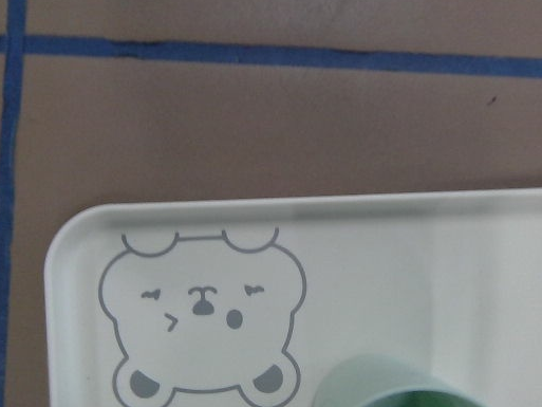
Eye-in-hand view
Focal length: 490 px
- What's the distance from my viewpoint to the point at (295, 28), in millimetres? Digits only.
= 247
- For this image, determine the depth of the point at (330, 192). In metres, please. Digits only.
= 0.244
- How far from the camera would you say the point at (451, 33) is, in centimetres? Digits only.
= 24.6
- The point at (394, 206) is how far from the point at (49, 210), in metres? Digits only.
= 0.172
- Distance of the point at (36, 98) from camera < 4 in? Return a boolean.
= False
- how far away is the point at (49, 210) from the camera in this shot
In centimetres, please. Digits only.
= 24.5
